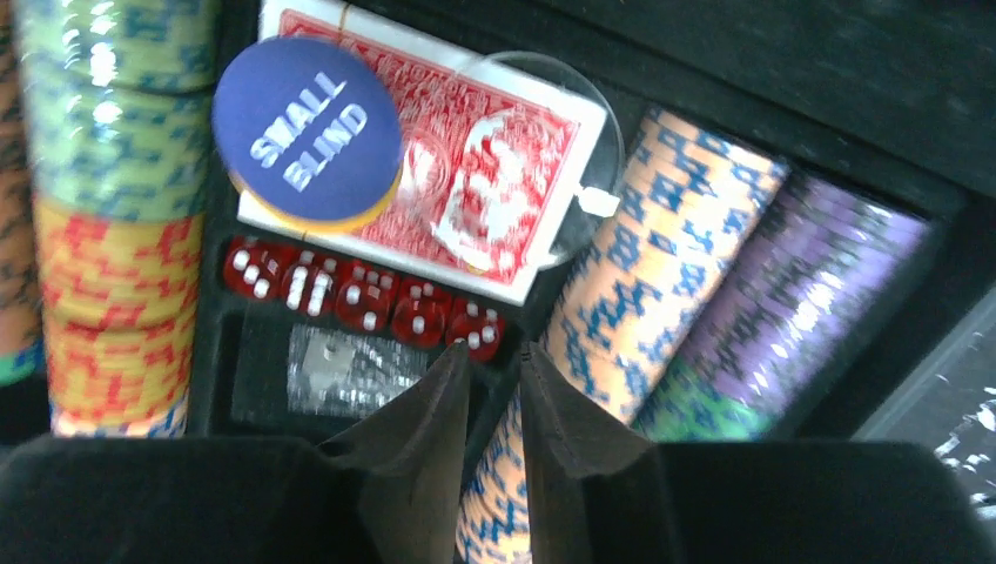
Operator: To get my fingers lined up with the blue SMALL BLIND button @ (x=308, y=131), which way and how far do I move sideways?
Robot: 4.6 cm left
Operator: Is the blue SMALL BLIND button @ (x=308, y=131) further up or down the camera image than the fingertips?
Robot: Up
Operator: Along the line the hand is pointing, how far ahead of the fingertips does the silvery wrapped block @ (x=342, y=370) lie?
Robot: ~2.1 cm
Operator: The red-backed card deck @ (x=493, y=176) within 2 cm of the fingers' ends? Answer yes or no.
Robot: No
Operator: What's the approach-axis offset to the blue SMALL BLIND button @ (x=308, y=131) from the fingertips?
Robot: ~3.3 cm
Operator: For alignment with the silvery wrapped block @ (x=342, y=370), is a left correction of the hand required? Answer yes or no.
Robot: Yes
